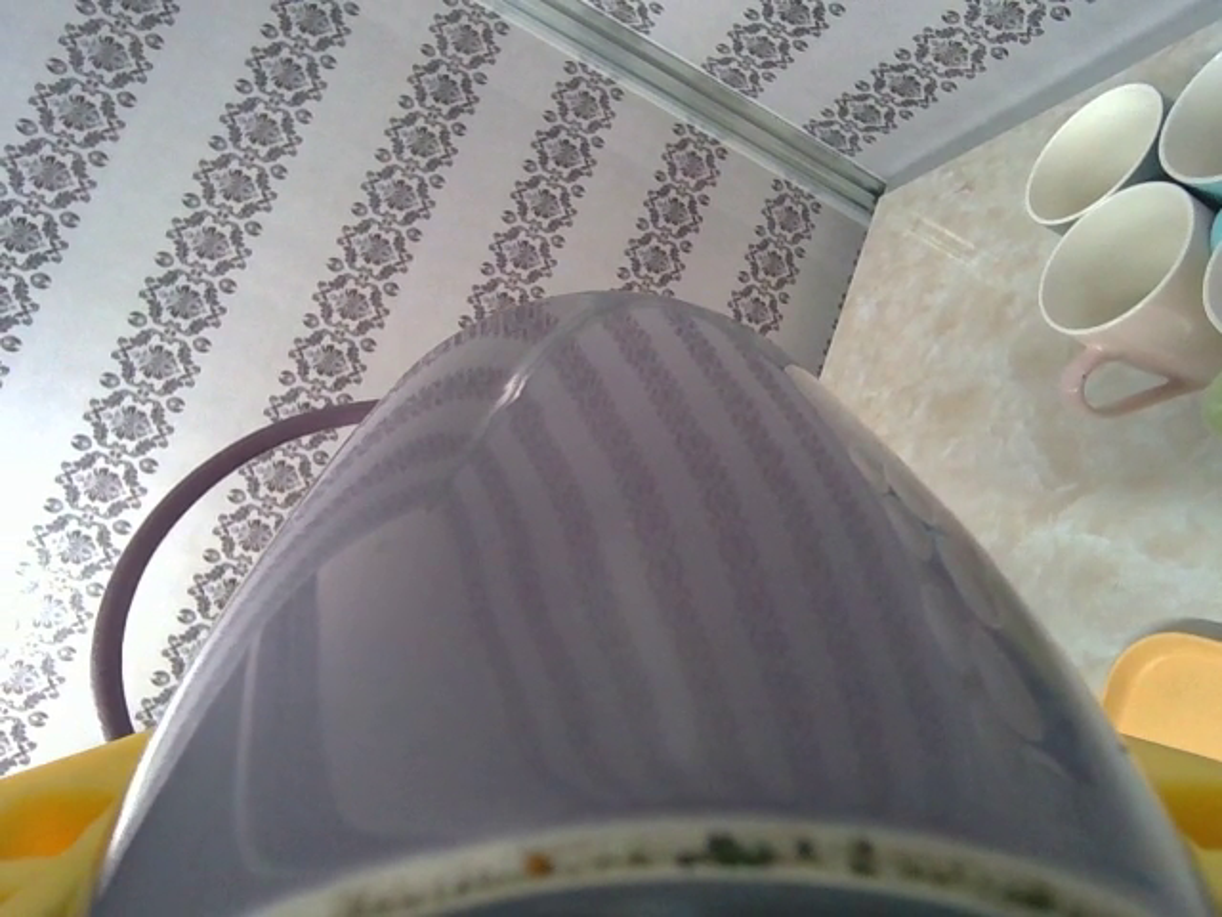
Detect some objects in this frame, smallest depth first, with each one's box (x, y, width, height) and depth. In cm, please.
1. pink mug: [1039, 181, 183, 235]; 40.9 cm
2. gray mug: [1025, 84, 144, 151]; 42.6 cm

